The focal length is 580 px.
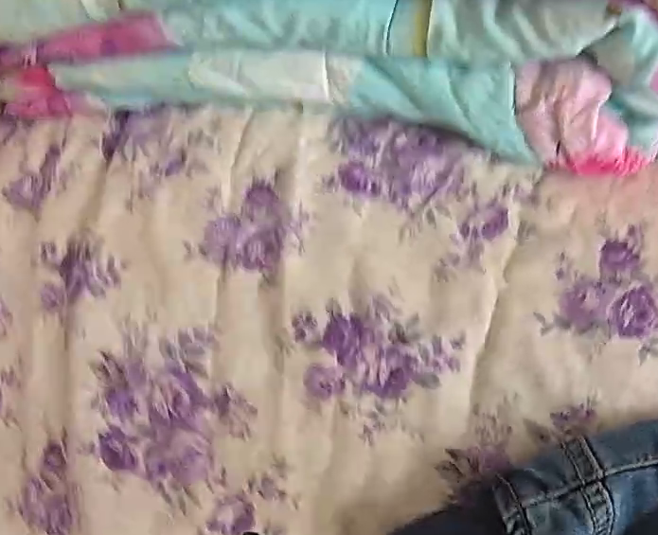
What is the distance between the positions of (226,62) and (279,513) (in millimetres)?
201

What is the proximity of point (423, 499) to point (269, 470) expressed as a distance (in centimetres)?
5.9

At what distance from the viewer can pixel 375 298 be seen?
0.731ft

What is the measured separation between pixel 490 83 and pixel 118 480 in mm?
217

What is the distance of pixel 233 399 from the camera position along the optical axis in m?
0.219

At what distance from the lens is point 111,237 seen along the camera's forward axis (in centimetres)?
25.6

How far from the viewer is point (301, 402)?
0.213 m

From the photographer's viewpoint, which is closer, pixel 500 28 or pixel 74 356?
pixel 500 28

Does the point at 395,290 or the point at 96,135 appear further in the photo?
the point at 96,135

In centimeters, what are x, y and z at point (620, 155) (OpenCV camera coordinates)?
(11.6, -5.1, 21.6)

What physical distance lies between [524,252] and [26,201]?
24.6 cm

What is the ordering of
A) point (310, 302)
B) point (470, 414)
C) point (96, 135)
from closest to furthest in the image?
point (470, 414) → point (310, 302) → point (96, 135)

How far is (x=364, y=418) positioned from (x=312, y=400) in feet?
0.069

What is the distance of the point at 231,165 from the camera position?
0.846ft

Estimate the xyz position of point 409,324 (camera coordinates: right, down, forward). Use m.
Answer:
(0.030, 0.021, 0.216)

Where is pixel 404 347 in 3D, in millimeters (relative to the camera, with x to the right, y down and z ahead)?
(28, 30, 213)

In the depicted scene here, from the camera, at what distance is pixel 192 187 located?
0.257 metres

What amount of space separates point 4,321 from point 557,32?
269mm

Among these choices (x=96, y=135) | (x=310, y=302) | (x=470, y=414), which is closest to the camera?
(x=470, y=414)

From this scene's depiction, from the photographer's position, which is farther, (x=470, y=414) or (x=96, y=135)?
(x=96, y=135)

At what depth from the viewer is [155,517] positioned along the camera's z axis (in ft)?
0.681

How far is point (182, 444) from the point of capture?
0.216 meters

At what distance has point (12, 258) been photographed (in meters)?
0.264
